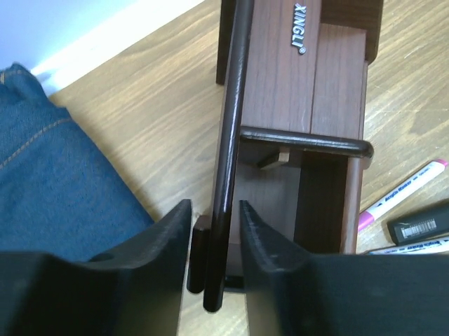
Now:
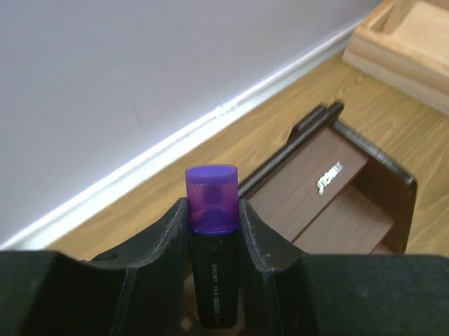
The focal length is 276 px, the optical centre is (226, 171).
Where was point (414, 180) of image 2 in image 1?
out of view
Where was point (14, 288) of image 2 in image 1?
on the gripper
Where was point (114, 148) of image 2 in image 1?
out of view
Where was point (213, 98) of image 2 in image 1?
out of view
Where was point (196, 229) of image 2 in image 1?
moved
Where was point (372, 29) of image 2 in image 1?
out of view
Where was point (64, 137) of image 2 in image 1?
out of view
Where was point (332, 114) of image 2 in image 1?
out of view
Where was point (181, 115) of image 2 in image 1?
out of view
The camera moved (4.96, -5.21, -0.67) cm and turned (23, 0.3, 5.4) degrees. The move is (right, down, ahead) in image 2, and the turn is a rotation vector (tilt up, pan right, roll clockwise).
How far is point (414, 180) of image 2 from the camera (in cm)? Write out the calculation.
In image 1: out of view, so can't triangulate
Depth ≈ 18.8 cm
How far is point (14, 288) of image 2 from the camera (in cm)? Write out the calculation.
In image 1: it moves with the camera, so can't triangulate
Depth ≈ 3.1 cm
